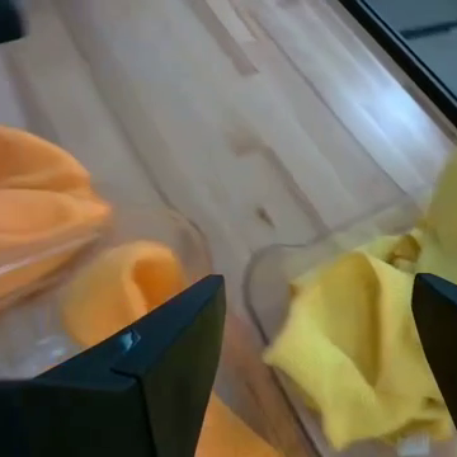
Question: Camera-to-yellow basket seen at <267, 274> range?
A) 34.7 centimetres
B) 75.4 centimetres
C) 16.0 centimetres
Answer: A

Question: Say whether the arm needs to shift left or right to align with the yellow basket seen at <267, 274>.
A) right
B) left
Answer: B

